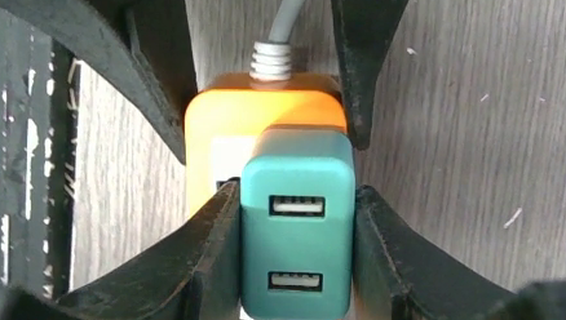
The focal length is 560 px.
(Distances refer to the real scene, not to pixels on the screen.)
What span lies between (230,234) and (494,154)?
0.137 meters

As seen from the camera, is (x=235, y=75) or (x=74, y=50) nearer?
(x=74, y=50)

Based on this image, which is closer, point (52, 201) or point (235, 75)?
point (235, 75)

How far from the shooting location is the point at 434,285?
79mm

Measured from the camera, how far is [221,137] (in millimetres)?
167

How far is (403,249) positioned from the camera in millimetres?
95

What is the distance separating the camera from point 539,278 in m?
0.219

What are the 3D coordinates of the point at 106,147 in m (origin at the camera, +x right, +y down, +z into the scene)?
(-0.070, -0.005, 0.228)

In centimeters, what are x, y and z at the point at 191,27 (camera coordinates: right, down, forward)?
(-3.5, -5.1, 21.5)

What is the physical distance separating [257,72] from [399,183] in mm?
78

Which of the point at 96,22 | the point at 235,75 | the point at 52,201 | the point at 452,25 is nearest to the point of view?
the point at 96,22

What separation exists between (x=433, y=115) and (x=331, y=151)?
0.318ft

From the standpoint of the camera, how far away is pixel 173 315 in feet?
0.234

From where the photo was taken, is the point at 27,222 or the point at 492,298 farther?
the point at 27,222

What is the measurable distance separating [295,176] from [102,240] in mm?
139

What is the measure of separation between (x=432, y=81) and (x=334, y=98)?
0.062m

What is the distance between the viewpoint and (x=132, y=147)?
0.227m

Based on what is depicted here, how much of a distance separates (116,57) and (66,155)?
109 mm

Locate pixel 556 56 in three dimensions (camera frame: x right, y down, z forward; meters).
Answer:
(0.103, -0.039, 0.203)

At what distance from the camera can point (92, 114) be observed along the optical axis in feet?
0.741

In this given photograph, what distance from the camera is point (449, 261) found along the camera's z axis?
0.295ft

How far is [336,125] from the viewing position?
6.51 inches

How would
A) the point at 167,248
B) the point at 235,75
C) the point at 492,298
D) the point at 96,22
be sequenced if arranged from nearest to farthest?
the point at 492,298, the point at 167,248, the point at 96,22, the point at 235,75
